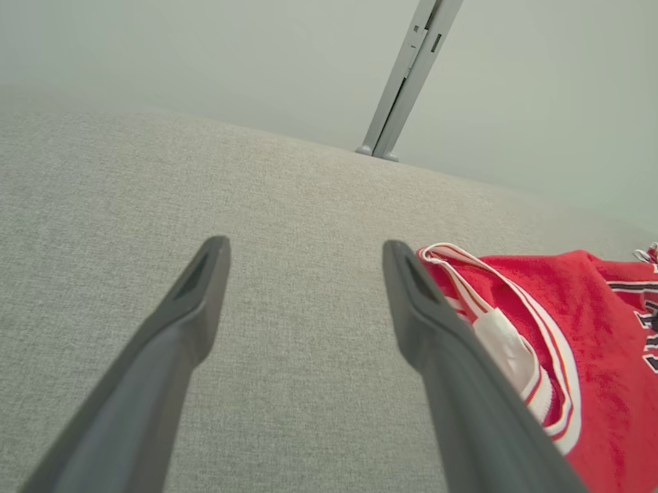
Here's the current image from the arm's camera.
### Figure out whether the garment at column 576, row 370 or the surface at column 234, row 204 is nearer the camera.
garment at column 576, row 370

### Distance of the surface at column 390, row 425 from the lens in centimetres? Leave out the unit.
22.7

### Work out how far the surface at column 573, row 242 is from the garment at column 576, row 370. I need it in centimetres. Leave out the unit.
28.2

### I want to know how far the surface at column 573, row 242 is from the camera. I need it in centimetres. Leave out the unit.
48.5

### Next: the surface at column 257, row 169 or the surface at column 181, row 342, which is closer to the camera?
surface at column 181, row 342

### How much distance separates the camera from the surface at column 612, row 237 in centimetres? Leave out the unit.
55.3

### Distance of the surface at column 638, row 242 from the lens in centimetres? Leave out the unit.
57.8

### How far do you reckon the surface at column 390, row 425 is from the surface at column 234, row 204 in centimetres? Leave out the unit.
20.4

